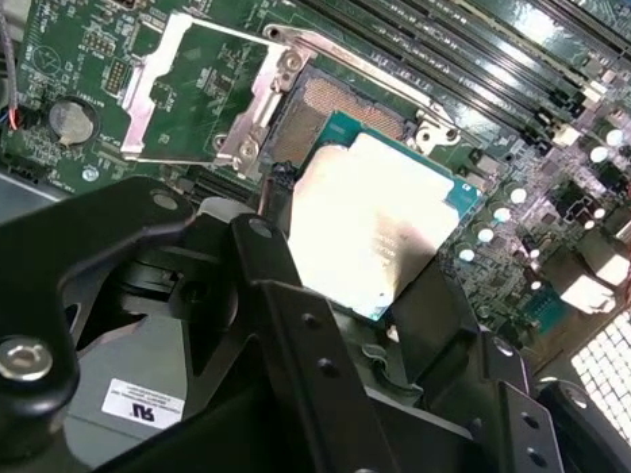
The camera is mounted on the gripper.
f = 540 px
in the picture how much farther away the small flat silver-grey square cpu at pixel (376, 223) is than the surface at (338, 346)
(Unit: cm) A rough figure will do. Leave out the unit.
6

I'm wondering how far the surface at (578, 368) is from the small flat silver-grey square cpu at pixel (376, 223). (Unit: cm) A rough figure will do. Leave out the unit.
19

camera to the surface at (137, 208) distance pls
(Unit: cm) A rough figure will do. Leave out the unit.
10

If I'm looking through this camera, how far away is the surface at (578, 368)? (Unit: cm) A rough figure will do. Leave out the unit.
28

At what distance from the camera does the surface at (485, 252) appear? (Unit: cm) A rough figure will do. Leave out the unit.
29

Using depth, how far is the surface at (137, 208) from the surface at (338, 346)? (Unit: cm) A rough figure will do. Leave out the unit.
4

